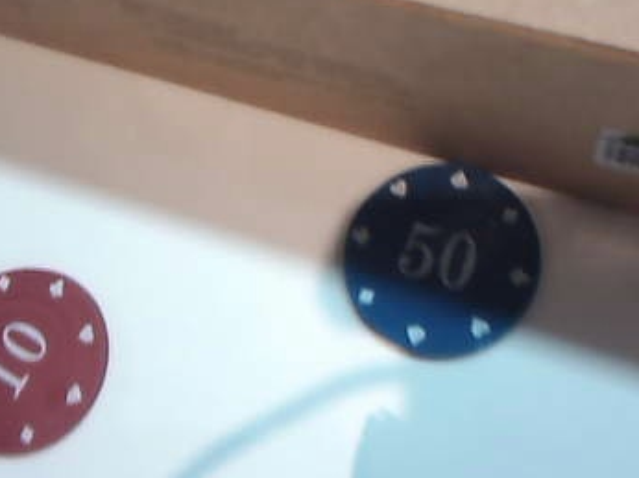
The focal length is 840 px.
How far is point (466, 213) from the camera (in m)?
0.166
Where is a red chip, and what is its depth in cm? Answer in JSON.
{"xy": [19, 364], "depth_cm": 17.6}
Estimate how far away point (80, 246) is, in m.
0.181
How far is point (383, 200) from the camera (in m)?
0.171
